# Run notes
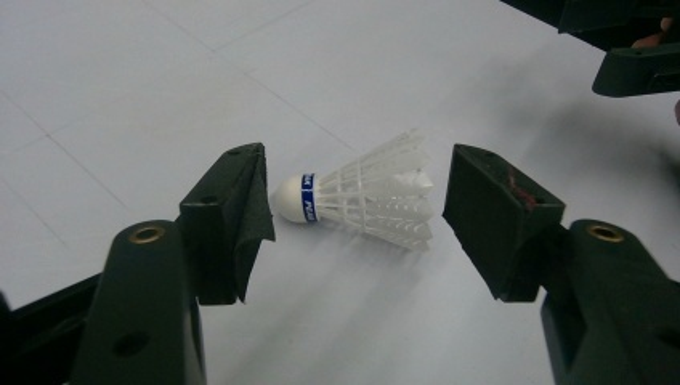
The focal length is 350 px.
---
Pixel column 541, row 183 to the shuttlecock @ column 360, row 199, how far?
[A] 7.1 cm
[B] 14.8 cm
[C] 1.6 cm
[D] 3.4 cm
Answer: [B]
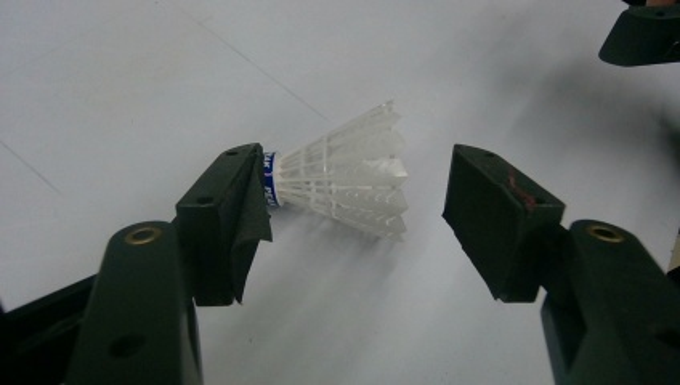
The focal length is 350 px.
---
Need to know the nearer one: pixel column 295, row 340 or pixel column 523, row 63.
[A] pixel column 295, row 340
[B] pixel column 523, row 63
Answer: [A]
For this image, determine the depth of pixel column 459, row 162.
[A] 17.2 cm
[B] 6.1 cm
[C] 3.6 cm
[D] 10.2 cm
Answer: [D]
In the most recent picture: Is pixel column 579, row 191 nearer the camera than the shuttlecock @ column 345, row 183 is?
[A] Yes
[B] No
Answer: [B]
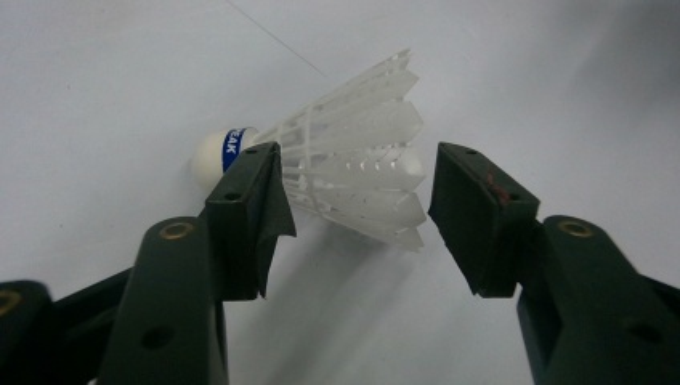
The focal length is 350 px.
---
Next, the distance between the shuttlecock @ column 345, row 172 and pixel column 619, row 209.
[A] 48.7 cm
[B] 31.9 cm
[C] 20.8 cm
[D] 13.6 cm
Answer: [D]
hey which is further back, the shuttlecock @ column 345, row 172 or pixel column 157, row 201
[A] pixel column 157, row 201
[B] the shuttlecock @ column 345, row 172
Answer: [A]
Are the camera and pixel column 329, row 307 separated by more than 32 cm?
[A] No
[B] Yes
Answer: [A]
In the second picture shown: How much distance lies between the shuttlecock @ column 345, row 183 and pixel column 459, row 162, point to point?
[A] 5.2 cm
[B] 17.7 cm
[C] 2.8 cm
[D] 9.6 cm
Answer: [A]
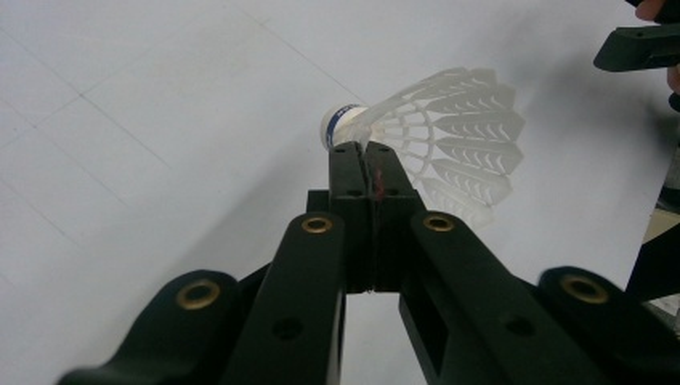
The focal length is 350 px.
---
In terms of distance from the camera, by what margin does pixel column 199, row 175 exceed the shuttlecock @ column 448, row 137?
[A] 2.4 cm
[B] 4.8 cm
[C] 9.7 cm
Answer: [B]
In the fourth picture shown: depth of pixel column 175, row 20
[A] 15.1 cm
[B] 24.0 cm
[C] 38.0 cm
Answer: [B]
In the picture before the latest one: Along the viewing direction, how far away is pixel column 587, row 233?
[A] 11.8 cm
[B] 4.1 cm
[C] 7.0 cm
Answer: [C]
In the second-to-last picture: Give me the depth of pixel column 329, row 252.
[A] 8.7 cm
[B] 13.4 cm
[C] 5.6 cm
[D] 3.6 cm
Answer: [B]
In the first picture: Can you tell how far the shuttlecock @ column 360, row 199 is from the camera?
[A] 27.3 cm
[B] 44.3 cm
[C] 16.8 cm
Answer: [C]
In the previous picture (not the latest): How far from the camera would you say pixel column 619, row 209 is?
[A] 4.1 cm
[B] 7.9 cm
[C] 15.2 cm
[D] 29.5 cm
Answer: [C]
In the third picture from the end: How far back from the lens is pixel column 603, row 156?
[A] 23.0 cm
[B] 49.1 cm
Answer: [A]
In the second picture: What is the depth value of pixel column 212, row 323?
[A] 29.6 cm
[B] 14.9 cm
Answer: [B]
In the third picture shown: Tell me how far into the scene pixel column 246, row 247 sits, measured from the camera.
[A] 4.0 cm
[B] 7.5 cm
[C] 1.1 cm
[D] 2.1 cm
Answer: [B]
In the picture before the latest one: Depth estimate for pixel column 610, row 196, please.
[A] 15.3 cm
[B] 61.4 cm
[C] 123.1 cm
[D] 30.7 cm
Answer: [A]
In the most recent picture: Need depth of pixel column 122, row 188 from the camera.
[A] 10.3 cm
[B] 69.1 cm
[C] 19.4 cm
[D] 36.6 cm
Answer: [C]
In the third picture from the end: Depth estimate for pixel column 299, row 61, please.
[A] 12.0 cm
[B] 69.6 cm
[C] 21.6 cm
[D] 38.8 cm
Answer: [C]
